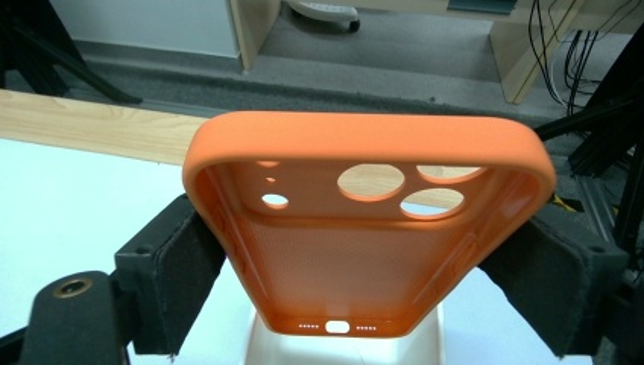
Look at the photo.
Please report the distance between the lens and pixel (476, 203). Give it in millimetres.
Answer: Pixel (476, 203) is at a depth of 77 mm.
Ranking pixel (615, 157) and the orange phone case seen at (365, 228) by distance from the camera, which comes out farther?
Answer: Between pixel (615, 157) and the orange phone case seen at (365, 228), the more distant from the lens is pixel (615, 157).
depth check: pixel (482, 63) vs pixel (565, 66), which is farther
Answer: Of pixel (482, 63) and pixel (565, 66), the more remote from the camera is pixel (482, 63).
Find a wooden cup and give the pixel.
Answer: I don't see the wooden cup anywhere in the frame.
